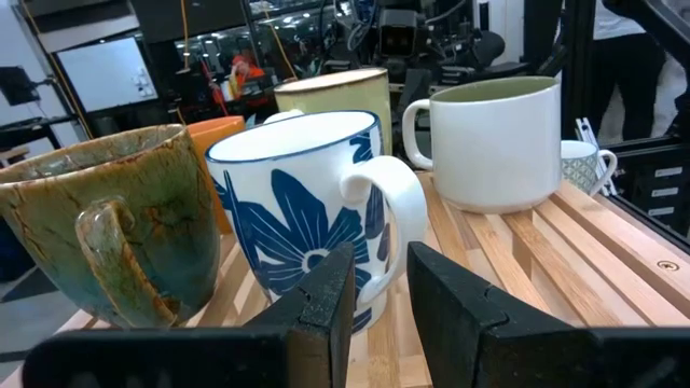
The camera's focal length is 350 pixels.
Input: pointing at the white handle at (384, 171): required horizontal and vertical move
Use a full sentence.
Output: Before approaching the white handle at (384, 171), the arm must first move 0.4 centimetres to the right and 1.9 centimetres up.
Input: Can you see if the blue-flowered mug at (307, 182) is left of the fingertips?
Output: yep
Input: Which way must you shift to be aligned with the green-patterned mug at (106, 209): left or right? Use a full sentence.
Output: In this image, the green-patterned mug at (106, 209) sits on the gripper's left.
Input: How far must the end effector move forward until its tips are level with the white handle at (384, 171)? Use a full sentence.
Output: The white handle at (384, 171) lies ahead of the gripper tips, along the gripper axis, by 3.1 centimetres.
